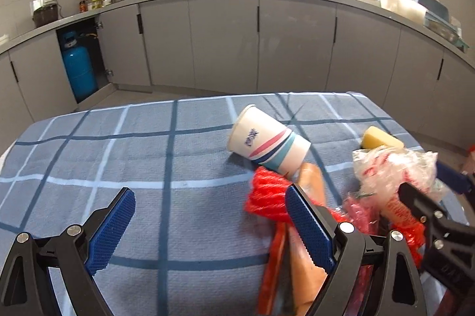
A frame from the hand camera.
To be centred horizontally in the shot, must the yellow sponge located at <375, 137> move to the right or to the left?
Left
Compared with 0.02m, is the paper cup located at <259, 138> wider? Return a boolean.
True
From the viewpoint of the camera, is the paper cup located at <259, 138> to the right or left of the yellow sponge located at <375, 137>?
Left
